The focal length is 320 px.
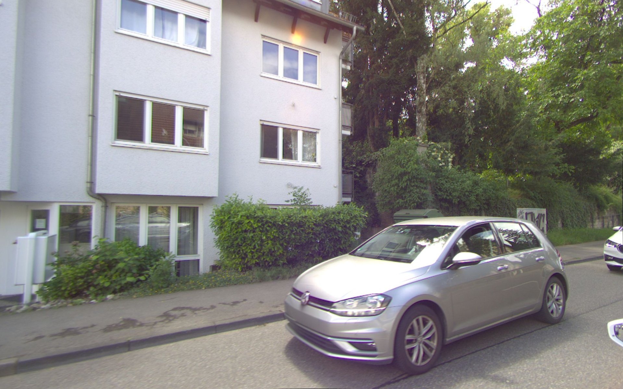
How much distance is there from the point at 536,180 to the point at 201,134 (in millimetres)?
16035

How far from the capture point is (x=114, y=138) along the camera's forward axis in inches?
300

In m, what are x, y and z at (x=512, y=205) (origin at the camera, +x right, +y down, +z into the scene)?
(9.50, 0.39, 15.28)

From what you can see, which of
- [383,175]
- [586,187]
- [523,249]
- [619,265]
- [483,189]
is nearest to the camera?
[523,249]

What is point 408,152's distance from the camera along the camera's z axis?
11.3 metres

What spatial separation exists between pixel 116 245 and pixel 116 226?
1.87 metres

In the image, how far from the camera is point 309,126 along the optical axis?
10.9 metres

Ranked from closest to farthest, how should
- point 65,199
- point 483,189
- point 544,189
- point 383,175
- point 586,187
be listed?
point 65,199 → point 383,175 → point 483,189 → point 544,189 → point 586,187

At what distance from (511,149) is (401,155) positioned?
588 cm

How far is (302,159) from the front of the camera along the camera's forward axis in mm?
10820

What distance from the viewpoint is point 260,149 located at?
1032 centimetres

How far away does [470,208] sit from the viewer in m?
13.5

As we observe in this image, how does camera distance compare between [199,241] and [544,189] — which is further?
[544,189]

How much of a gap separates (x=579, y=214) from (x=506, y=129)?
10.4 metres

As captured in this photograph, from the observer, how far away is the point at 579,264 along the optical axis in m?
8.78

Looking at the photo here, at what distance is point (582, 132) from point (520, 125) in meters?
10.8

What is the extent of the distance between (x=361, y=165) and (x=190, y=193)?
8.95 m

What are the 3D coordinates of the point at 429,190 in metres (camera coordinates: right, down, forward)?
(4.41, -0.24, 12.18)

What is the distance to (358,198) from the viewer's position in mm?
14662

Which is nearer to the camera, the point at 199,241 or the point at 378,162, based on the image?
the point at 199,241

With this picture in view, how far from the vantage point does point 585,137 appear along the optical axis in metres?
20.2

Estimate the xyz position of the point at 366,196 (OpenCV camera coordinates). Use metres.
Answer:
(2.42, 0.00, 14.57)

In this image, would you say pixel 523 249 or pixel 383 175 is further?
pixel 383 175
